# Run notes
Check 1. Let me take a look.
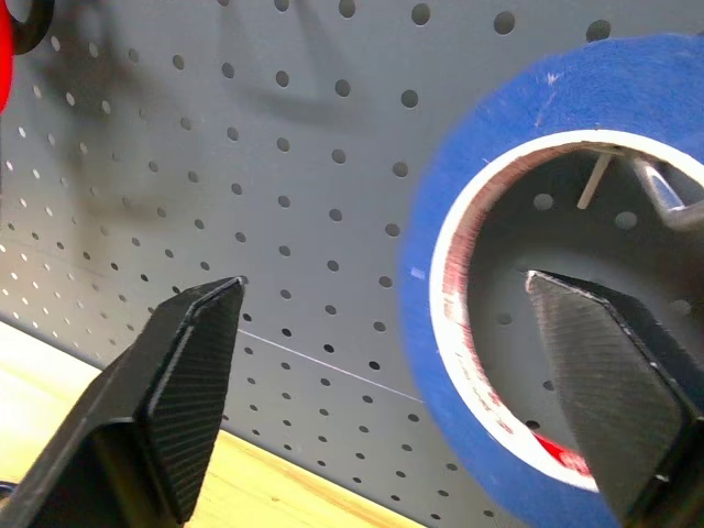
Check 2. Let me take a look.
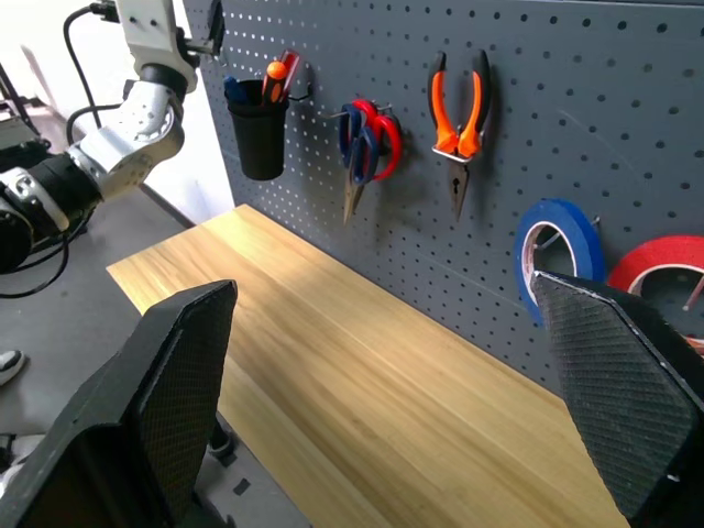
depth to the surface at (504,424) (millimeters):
472
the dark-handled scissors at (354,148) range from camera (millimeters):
477
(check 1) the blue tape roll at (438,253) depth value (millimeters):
137
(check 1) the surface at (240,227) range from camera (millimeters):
202
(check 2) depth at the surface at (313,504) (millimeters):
420
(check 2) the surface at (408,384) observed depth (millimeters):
522
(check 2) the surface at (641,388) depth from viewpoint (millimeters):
68
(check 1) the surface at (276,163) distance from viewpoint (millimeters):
177
